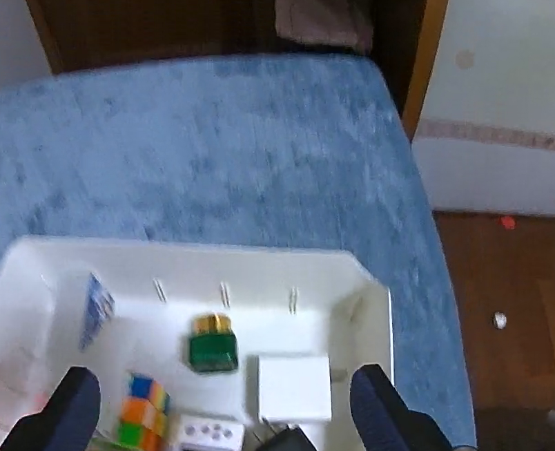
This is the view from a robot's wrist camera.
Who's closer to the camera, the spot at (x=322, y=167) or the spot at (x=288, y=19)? The spot at (x=322, y=167)
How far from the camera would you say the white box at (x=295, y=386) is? Around 29.8 centimeters
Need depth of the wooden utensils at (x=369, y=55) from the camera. Wooden utensils not visible
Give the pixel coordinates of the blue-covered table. (x=166, y=158)
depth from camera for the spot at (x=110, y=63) Around 149.4 centimeters
